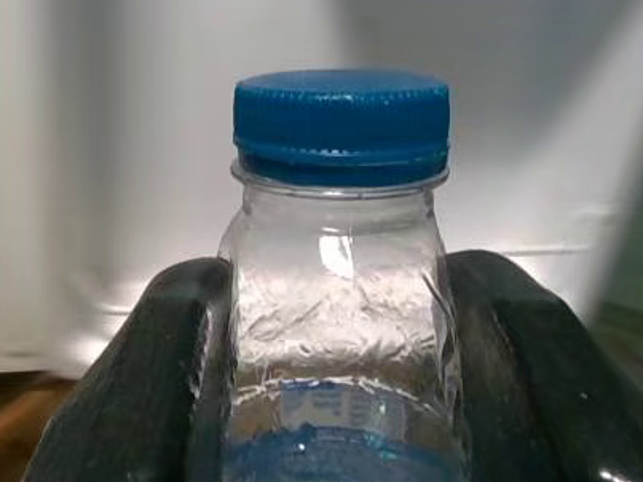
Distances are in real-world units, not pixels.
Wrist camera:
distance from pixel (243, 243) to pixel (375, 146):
26 mm.
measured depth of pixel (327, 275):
87 mm.
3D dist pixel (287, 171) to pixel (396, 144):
14 mm.
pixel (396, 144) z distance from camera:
78 mm.
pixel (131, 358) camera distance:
70 mm.
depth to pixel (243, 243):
93 mm.
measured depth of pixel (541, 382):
67 mm.
